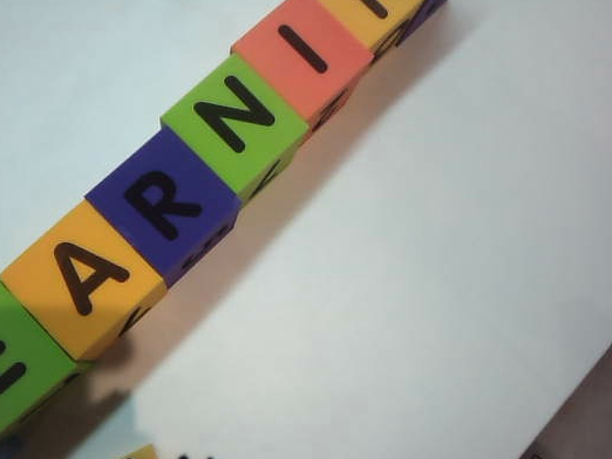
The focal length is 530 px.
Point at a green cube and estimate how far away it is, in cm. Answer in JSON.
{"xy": [232, 118], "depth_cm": 22.7}
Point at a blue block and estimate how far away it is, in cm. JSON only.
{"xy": [172, 209], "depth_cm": 21.6}
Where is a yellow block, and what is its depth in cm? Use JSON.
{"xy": [81, 279], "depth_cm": 20.6}
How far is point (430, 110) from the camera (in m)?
0.318
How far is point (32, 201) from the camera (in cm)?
28.1
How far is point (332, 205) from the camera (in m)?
0.300
